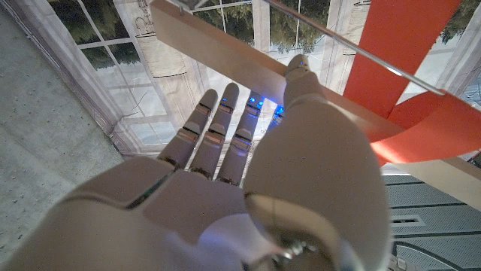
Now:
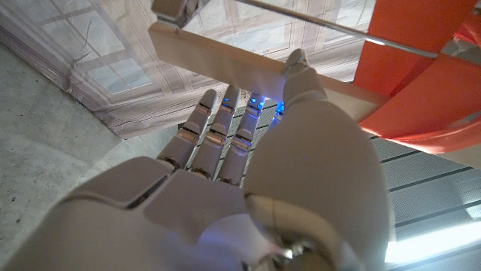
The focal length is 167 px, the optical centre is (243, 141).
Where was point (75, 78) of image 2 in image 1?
[118, 128]
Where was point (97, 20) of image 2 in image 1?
[151, 92]
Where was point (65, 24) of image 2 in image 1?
[126, 91]
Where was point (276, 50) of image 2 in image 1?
hidden
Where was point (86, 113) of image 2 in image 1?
[117, 154]
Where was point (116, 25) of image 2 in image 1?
[165, 98]
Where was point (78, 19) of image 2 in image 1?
[137, 89]
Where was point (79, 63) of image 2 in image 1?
[126, 118]
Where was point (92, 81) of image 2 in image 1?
[131, 132]
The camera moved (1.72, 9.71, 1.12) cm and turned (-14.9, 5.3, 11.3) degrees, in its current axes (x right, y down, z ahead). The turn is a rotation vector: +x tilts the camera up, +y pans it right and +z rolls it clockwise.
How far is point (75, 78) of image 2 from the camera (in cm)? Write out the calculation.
Match in image 1: (118, 128)
Lens distortion: small, but non-square pixels can throw off triangulation
Estimated depth ≈ 59.7 cm
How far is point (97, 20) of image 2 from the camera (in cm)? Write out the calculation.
Match in image 1: (151, 92)
Lens distortion: small, but non-square pixels can throw off triangulation
Estimated depth ≈ 47.8 cm
